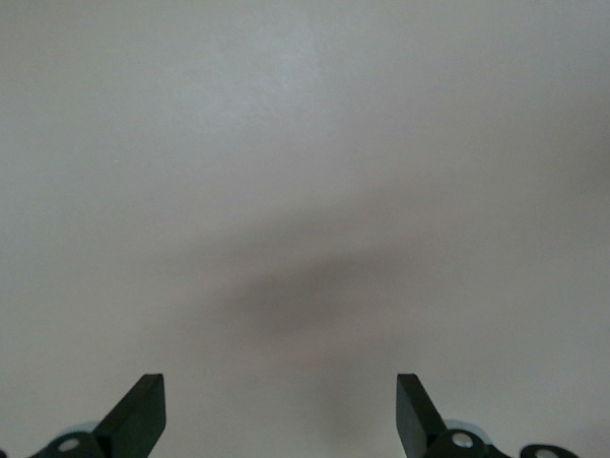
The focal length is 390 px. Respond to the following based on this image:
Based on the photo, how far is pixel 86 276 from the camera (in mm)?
509

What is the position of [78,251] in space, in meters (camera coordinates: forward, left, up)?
(0.501, 0.290, -0.029)

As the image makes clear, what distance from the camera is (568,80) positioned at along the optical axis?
0.484 meters

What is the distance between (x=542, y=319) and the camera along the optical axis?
0.557 m

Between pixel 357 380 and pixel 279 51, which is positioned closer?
pixel 279 51

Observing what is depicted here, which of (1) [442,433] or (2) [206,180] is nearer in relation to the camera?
(1) [442,433]

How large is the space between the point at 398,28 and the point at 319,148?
167 mm

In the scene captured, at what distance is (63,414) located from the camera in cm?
55.2

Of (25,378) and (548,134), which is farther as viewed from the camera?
(25,378)

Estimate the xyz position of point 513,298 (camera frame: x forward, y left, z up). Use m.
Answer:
(0.548, -0.292, -0.097)

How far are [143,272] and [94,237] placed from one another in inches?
2.94

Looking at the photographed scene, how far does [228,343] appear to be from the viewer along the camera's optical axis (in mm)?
541

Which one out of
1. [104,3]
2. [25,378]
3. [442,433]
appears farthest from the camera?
[25,378]

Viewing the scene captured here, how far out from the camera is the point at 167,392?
0.553m

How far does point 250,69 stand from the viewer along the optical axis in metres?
0.463

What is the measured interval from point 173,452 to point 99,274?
288 millimetres

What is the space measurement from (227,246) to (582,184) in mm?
474

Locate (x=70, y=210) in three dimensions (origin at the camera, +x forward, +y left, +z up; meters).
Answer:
(0.489, 0.293, 0.023)

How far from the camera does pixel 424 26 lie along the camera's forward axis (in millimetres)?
462

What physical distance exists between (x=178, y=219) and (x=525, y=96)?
0.462m

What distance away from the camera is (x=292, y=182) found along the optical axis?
495 millimetres

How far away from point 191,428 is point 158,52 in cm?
50.7

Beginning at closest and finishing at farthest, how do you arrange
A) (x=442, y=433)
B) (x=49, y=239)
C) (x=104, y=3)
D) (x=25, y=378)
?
(x=442, y=433) < (x=104, y=3) < (x=49, y=239) < (x=25, y=378)
